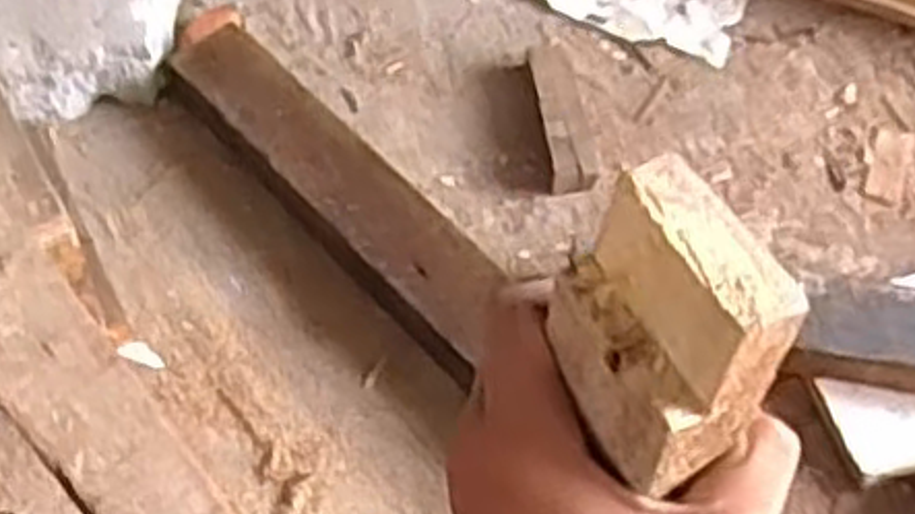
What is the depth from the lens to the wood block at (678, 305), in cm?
32.8
